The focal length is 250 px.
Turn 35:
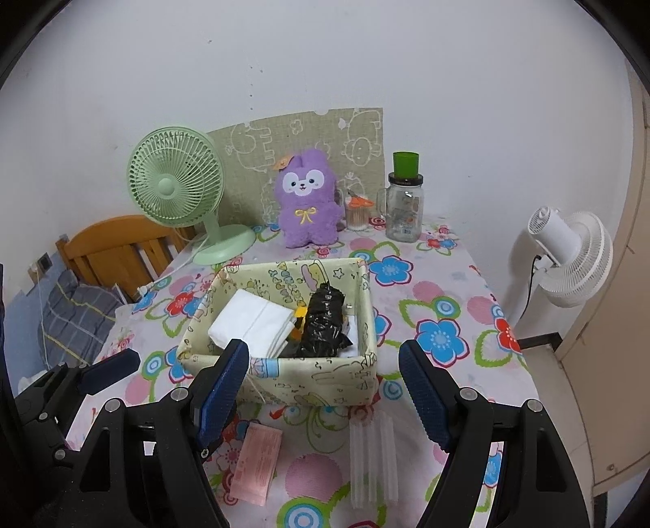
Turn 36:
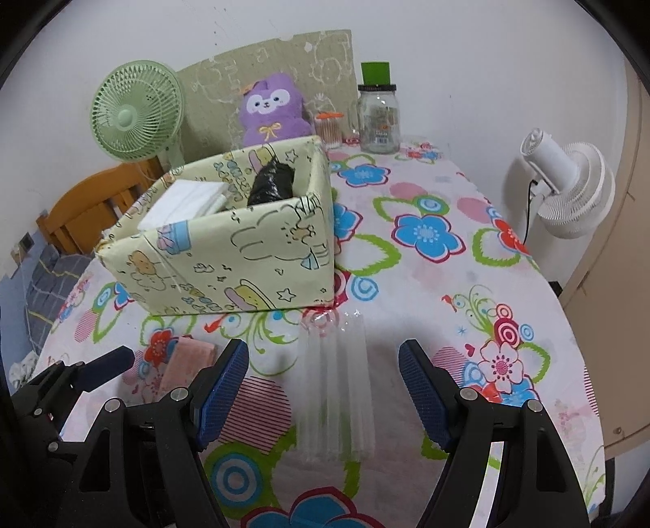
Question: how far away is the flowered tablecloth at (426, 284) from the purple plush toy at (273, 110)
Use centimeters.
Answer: 42.2

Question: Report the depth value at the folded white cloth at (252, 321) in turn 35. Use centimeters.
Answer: 24.9

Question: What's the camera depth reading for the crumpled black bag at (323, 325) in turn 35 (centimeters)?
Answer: 27.2

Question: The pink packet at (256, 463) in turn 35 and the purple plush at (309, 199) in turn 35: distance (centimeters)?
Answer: 46.1

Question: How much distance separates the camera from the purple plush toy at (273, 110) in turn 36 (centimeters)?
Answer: 39.3

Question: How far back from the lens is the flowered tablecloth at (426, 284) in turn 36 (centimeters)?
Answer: 20.2

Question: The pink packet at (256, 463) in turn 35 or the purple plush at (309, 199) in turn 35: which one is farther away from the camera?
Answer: purple plush

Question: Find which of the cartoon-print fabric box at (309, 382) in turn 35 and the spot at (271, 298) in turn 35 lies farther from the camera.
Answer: spot at (271, 298) in turn 35

